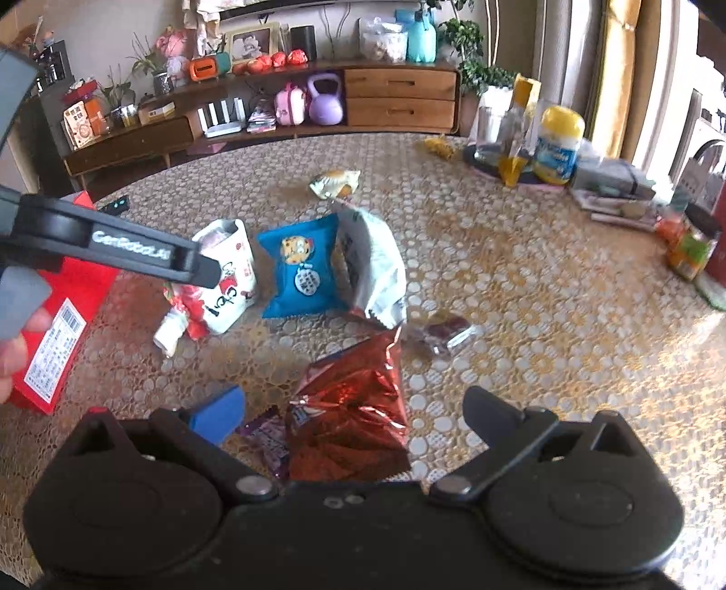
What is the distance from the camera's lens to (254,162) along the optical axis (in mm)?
485

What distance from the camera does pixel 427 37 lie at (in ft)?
3.776

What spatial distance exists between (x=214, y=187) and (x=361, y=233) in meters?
0.308

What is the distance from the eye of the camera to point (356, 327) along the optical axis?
260mm

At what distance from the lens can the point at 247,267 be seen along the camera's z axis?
25.9 cm

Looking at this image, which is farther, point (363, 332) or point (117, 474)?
point (363, 332)

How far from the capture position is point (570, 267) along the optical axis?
0.296 m

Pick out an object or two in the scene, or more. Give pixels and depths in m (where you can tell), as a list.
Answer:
- red box (59,327)
- red foil bag (354,400): 0.165 m
- purple packet (268,435): 0.193 m
- small dark candy (447,333): 0.219 m

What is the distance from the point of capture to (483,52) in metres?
1.185

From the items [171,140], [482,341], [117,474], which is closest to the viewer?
[117,474]

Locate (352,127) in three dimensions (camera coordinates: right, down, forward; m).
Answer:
(-0.017, -0.876, 1.464)

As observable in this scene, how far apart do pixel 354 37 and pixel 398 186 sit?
63.64 inches

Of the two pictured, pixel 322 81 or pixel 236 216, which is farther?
pixel 322 81

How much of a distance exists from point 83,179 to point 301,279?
8.468 feet

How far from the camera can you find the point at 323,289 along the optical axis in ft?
0.834

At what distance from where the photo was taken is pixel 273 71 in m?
1.303

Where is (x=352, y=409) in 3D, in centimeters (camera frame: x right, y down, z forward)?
(-0.2, 4.9, 16.0)

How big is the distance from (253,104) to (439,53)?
1.024 metres
